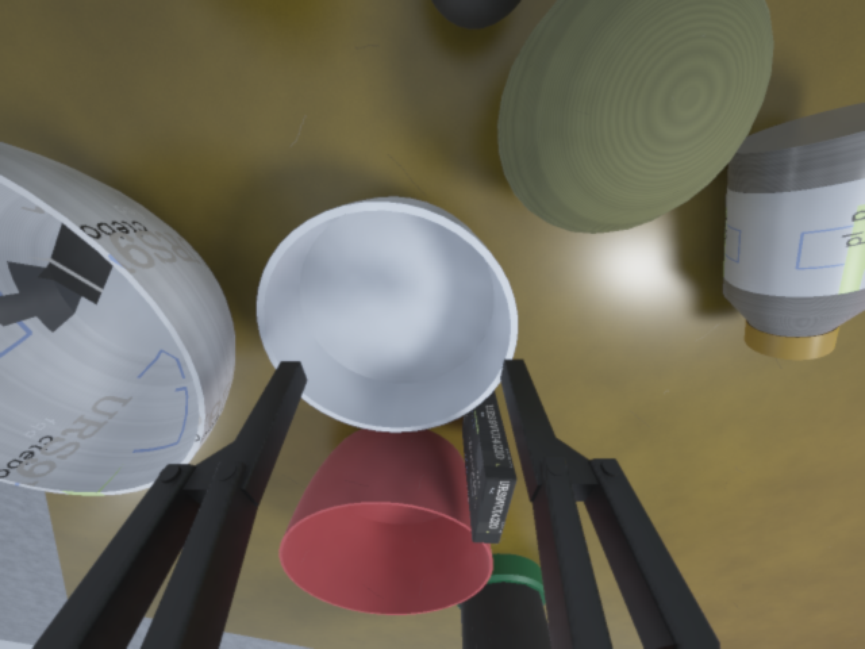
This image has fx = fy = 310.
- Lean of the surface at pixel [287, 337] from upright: 2 degrees
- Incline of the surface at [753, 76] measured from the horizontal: 26 degrees
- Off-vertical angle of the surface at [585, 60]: 53 degrees
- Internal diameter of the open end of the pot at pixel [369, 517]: 12 centimetres
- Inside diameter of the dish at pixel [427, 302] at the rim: 11 centimetres
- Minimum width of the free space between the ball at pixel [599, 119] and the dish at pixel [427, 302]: 2 centimetres
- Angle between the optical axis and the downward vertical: 28 degrees
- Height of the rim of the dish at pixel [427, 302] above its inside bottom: 4 centimetres
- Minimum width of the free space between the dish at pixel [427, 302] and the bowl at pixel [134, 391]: 1 centimetre
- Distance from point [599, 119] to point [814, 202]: 10 centimetres
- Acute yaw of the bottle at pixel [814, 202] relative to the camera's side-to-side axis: 69 degrees
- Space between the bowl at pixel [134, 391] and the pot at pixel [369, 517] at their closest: 6 centimetres
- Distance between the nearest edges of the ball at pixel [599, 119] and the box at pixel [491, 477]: 10 centimetres
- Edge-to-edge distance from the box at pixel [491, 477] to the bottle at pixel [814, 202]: 12 centimetres
